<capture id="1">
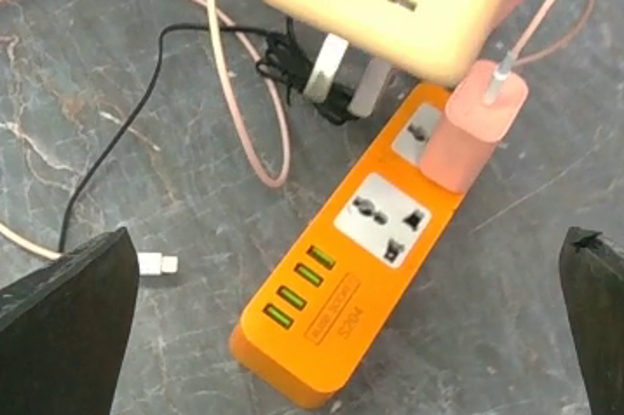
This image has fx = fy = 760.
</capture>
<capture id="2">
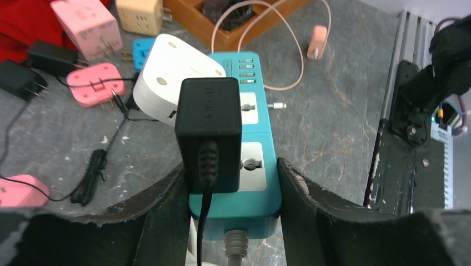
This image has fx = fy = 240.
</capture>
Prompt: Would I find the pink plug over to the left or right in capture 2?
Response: Left.

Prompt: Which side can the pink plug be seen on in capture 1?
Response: Right.

